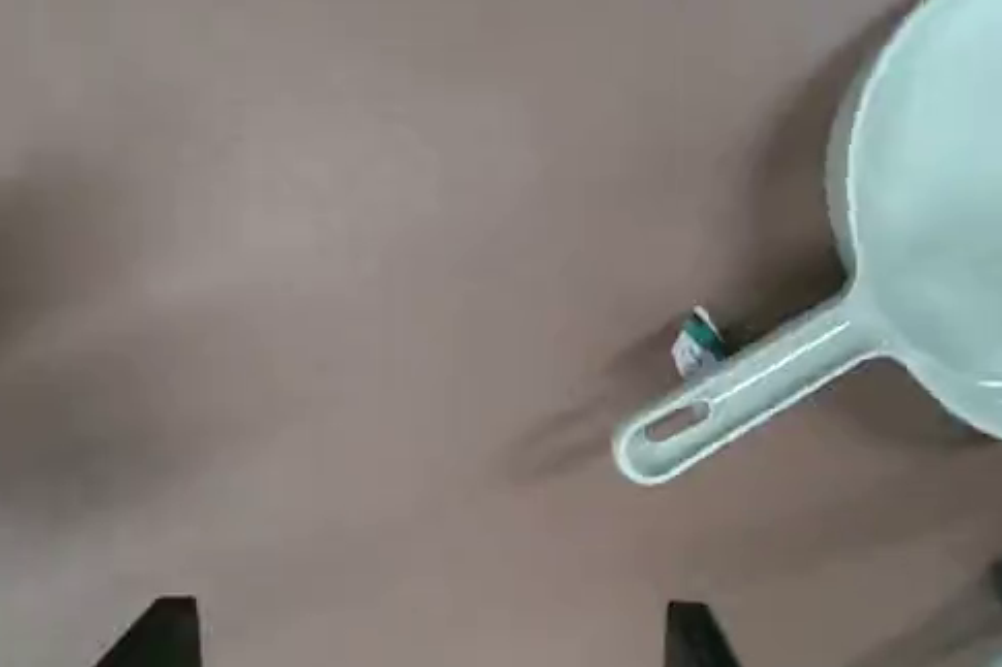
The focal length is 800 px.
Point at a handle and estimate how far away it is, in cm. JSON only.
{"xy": [815, 347], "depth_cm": 37.0}
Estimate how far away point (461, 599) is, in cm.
47.2
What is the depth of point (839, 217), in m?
0.379
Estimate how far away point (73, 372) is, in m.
0.464
